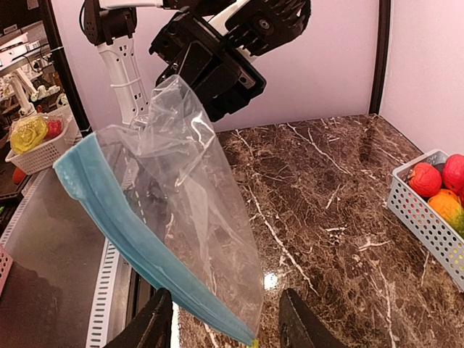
how far is the food at pixel x=424, y=177 in front of gripper along the direction its pointing
Roughly 25.6cm.
Is the food at pixel x=424, y=177 on the gripper's right or left side?
Right.
